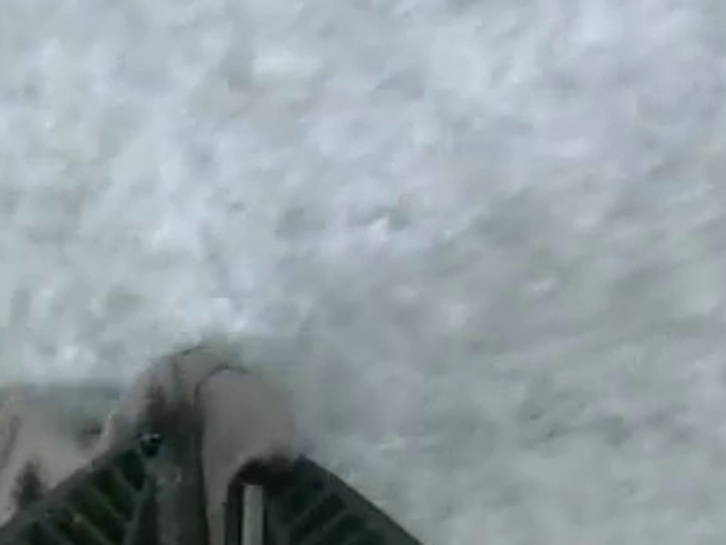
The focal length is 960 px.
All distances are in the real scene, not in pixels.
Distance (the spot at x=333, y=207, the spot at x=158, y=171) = 1.9cm
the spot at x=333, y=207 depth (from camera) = 10.5cm
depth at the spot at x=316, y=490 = 11.5cm
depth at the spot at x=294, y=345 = 11.3cm
